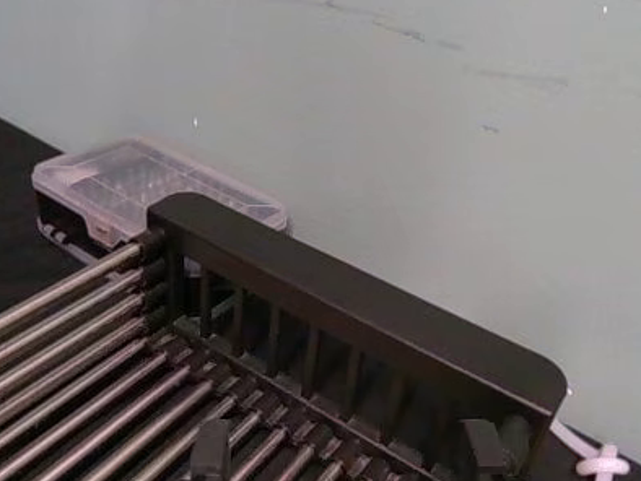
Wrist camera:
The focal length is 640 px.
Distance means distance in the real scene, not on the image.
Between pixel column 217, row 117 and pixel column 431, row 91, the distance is 16.7cm.
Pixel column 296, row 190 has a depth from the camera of 42.0cm.
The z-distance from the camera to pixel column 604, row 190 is 29.9cm.
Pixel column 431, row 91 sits 33.5cm from the camera.
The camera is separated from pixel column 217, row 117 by 44.1cm.
